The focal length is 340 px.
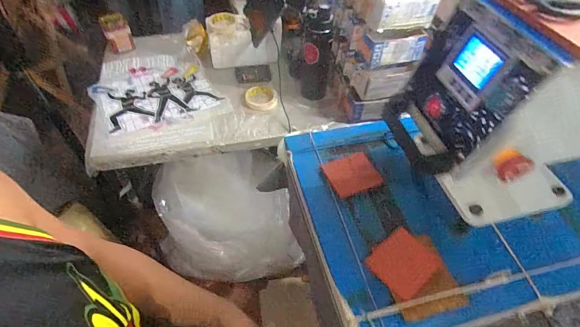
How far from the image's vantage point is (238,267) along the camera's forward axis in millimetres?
1229

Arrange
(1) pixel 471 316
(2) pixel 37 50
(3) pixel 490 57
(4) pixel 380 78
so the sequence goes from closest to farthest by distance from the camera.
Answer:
(3) pixel 490 57, (1) pixel 471 316, (4) pixel 380 78, (2) pixel 37 50

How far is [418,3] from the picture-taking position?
33.89 inches

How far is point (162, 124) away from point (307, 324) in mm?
953

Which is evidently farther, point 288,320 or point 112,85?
point 288,320

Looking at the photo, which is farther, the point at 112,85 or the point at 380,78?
the point at 112,85

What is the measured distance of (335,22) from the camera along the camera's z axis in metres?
1.115

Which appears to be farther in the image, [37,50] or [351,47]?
[37,50]

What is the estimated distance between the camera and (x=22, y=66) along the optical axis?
133.1cm

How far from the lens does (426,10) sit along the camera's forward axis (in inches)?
33.32

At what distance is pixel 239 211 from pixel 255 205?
73mm

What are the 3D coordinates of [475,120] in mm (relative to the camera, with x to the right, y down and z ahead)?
(211, -48, 381)

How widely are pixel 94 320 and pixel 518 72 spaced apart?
0.438 m

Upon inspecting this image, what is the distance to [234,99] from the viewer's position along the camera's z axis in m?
1.075

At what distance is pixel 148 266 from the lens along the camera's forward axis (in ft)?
1.579

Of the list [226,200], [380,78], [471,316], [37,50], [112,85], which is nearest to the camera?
[471,316]

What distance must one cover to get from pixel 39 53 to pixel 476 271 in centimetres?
249.2

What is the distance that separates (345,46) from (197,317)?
0.821 meters

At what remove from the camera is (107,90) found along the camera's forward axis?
107.0cm

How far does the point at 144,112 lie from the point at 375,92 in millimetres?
679

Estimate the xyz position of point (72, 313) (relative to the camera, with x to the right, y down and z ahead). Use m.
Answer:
(-0.154, 0.106, 0.238)

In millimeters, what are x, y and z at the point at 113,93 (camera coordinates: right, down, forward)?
(-554, -219, 1057)

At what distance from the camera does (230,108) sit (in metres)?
1.037
